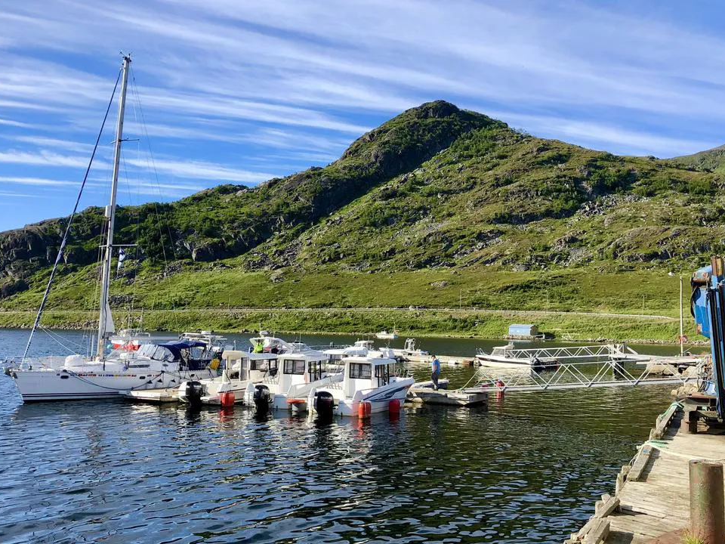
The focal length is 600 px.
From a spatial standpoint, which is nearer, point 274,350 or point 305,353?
point 305,353

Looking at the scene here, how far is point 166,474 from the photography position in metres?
28.6

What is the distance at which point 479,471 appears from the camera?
28.8 m

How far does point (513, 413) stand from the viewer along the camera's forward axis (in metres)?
45.5

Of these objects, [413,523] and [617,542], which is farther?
[413,523]

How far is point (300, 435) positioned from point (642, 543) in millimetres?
26871

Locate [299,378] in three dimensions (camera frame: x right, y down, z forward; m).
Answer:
(-5.19, 8.77, 49.42)

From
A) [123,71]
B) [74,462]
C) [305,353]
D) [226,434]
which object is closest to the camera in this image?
[74,462]

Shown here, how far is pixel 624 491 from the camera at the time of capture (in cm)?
1842

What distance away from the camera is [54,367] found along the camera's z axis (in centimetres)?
5420

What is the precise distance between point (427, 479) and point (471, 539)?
759 centimetres

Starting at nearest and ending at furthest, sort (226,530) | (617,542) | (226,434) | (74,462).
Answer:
(617,542) < (226,530) < (74,462) < (226,434)

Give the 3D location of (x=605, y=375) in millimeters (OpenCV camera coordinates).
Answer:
(28510, 12141, 69878)

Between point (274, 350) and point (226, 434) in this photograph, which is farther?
point (274, 350)

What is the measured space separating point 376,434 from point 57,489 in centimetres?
1882

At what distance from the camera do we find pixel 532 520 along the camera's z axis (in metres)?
21.7

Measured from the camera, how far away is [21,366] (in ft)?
169

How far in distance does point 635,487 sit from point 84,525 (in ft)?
62.7

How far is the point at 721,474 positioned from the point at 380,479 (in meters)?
17.2

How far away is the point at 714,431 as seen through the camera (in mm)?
28104

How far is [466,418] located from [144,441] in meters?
22.0

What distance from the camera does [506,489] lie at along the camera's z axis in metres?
25.5

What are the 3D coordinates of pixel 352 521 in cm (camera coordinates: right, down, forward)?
(-37, 922, 2210)
